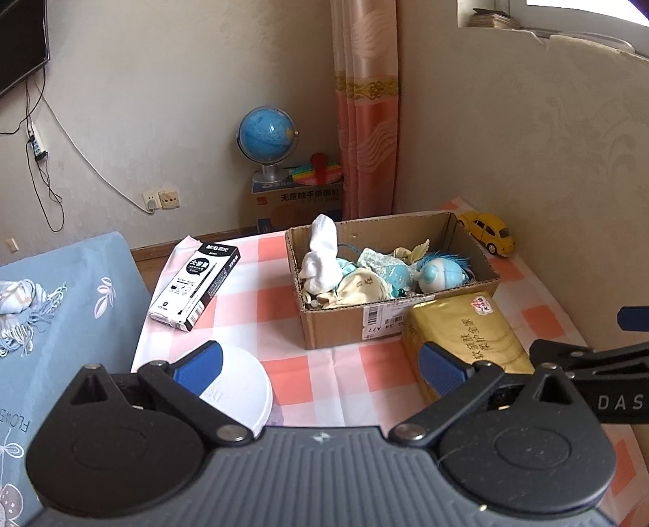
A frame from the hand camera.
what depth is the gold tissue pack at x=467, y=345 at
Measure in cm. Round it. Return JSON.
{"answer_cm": 24}

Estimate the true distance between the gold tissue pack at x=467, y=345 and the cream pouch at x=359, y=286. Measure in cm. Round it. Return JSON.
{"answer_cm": 13}

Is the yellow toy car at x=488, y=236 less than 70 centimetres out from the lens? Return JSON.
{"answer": true}

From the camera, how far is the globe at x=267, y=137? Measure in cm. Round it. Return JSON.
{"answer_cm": 94}

